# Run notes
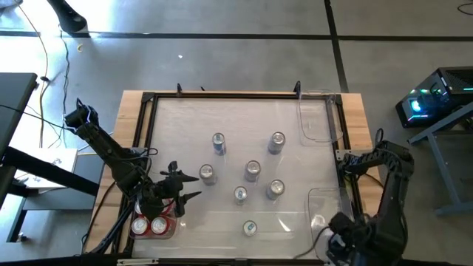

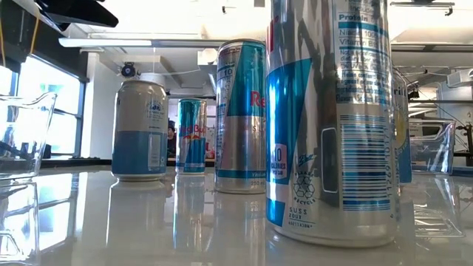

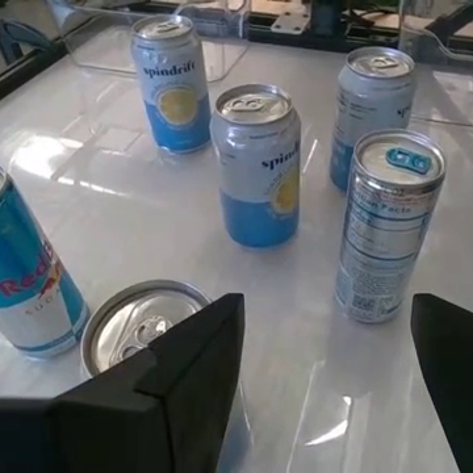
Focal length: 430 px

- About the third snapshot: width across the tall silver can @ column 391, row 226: 2.0 inches
